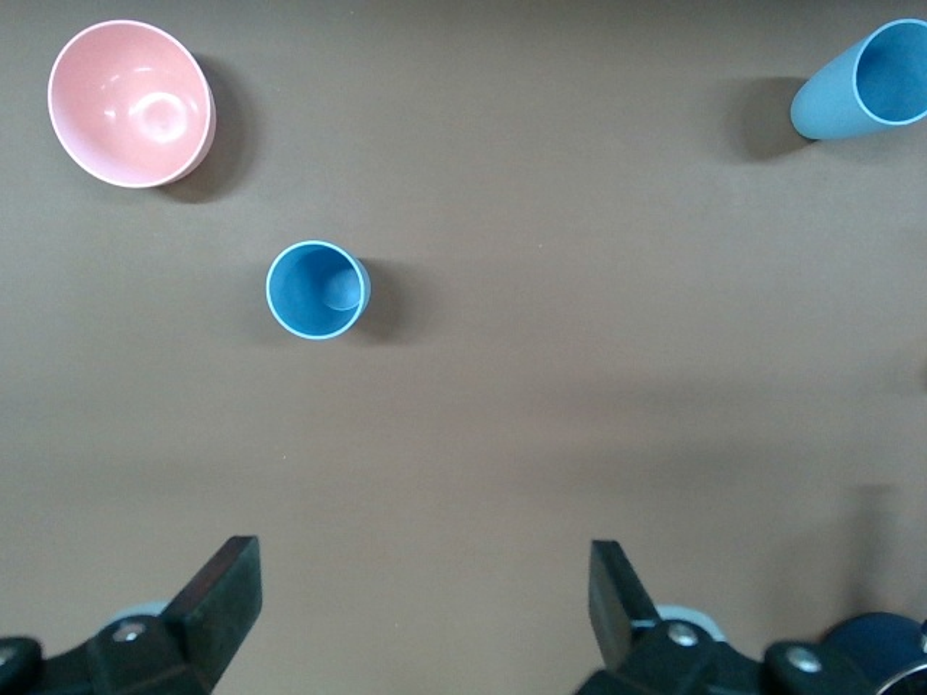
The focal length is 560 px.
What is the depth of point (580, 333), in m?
0.565
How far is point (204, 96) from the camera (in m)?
0.493
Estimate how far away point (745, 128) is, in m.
0.539
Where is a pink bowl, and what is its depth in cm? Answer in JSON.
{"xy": [131, 97], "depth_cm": 50.6}
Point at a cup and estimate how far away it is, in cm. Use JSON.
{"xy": [842, 93], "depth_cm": 46.0}
